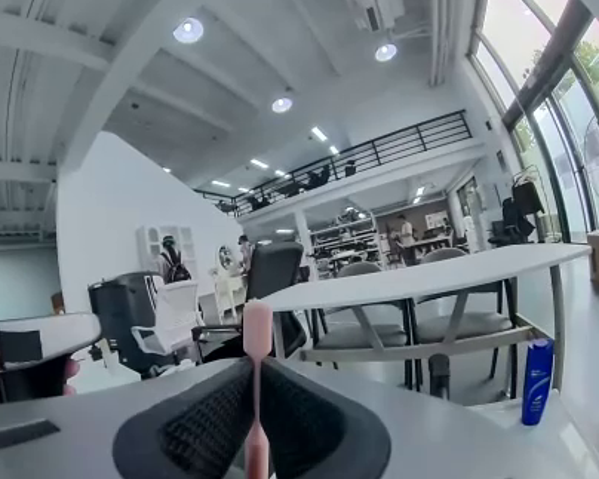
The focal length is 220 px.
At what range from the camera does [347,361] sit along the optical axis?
91.0cm

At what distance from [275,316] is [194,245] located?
3.611 metres

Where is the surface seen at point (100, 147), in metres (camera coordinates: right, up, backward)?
(-2.977, 1.478, -2.474)

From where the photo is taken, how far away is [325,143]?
6.161m

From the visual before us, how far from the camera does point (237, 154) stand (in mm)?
6857

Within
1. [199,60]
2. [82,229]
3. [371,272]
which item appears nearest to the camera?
[371,272]

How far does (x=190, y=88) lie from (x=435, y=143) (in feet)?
20.432

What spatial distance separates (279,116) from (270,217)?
9.865ft

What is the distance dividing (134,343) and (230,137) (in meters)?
6.815

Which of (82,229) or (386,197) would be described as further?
(386,197)

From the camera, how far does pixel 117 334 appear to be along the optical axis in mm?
1553

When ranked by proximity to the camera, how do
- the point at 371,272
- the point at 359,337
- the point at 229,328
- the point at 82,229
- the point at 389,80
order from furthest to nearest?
the point at 389,80 → the point at 82,229 → the point at 371,272 → the point at 359,337 → the point at 229,328

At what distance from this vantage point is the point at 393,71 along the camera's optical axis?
4.837 metres

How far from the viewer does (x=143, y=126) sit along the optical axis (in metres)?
5.080

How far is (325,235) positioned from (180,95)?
5.425m

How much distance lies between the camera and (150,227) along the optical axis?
3.066 meters

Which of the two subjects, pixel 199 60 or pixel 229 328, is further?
pixel 199 60

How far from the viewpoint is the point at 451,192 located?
539.9 cm

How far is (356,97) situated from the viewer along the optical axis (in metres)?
5.332

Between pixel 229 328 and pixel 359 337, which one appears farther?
pixel 359 337

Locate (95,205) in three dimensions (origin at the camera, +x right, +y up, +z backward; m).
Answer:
(-2.655, 0.493, -2.204)

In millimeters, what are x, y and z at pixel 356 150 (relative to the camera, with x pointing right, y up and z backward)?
(1558, 2365, -5809)

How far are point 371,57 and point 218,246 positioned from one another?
5.908 metres
